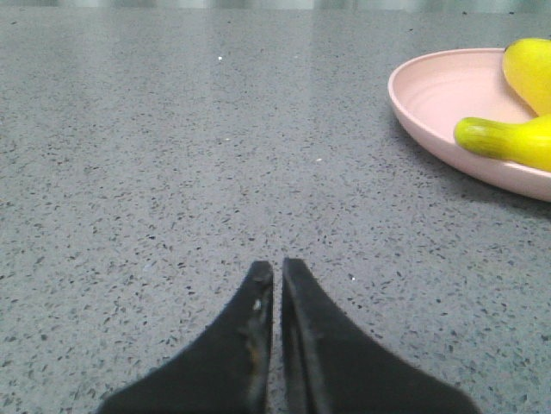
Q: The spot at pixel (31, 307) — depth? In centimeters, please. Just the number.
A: 16.6
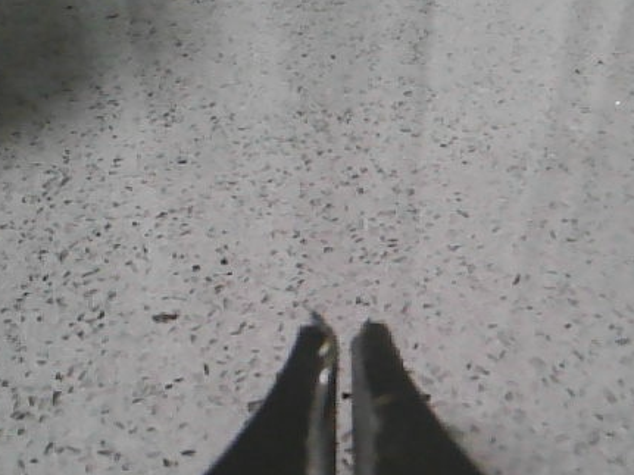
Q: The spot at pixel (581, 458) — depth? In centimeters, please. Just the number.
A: 14.8
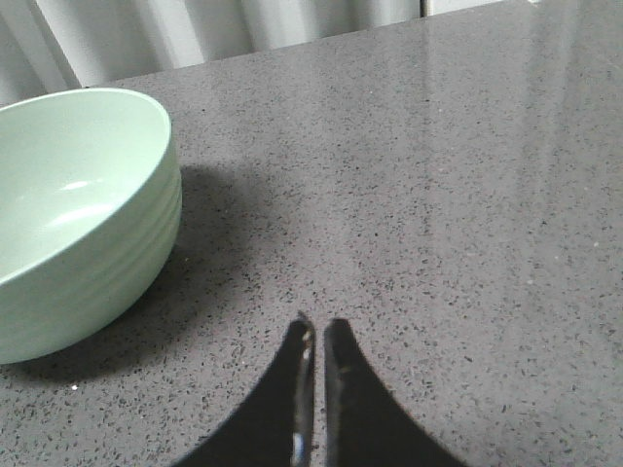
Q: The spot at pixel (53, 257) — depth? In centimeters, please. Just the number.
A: 19.7
